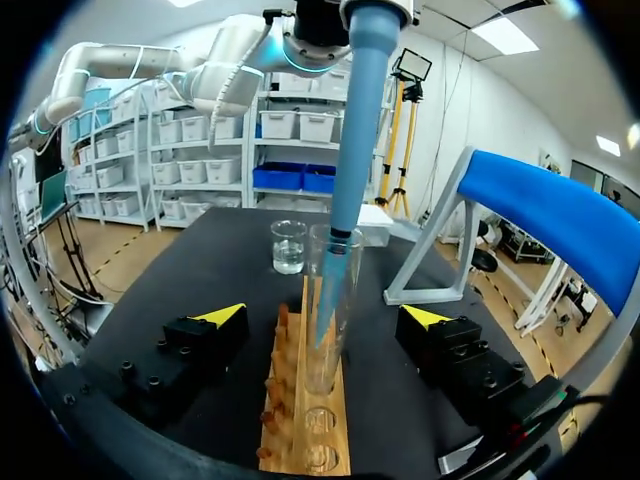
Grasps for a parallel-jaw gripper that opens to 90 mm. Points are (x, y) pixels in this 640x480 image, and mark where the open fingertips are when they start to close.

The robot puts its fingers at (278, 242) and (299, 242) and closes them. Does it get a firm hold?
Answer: No

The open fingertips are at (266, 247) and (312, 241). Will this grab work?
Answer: Yes

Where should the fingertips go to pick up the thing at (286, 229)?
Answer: [[265, 242], [311, 243]]

